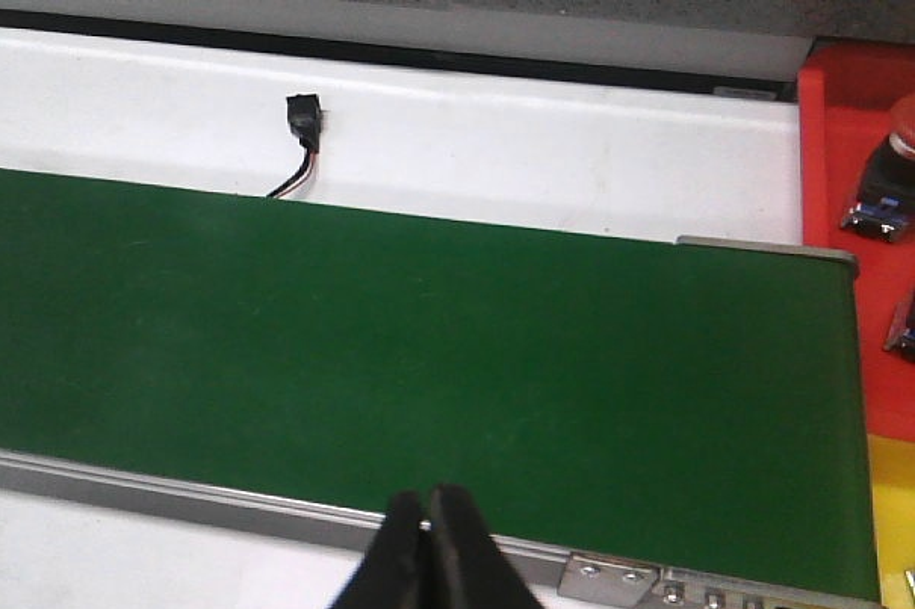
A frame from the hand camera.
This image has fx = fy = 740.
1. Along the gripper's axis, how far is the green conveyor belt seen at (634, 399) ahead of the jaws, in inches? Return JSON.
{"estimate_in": 7.3}
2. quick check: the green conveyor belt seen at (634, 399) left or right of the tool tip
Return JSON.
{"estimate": "right"}
